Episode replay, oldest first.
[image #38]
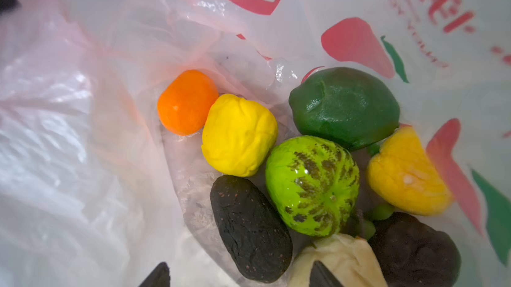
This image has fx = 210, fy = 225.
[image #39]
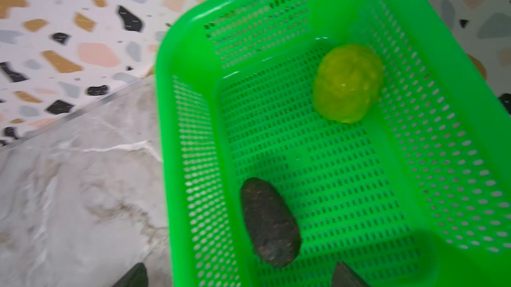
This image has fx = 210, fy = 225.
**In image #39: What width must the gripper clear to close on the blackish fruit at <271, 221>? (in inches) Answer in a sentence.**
I'd put it at 1.9 inches.

